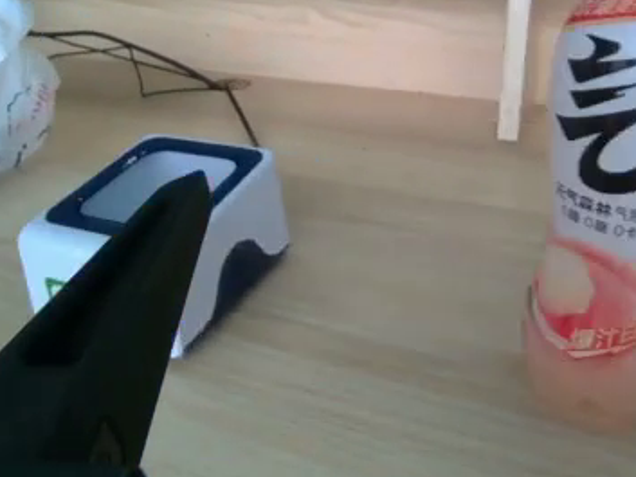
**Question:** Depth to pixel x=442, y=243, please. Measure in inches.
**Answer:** 14.8 in

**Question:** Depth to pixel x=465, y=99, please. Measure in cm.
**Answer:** 59.2 cm

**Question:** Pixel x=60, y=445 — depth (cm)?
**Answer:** 7.4 cm

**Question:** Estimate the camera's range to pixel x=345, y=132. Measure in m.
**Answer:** 0.545 m

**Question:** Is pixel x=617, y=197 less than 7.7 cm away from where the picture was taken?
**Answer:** No

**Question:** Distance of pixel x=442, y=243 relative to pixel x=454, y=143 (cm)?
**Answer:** 15.9 cm

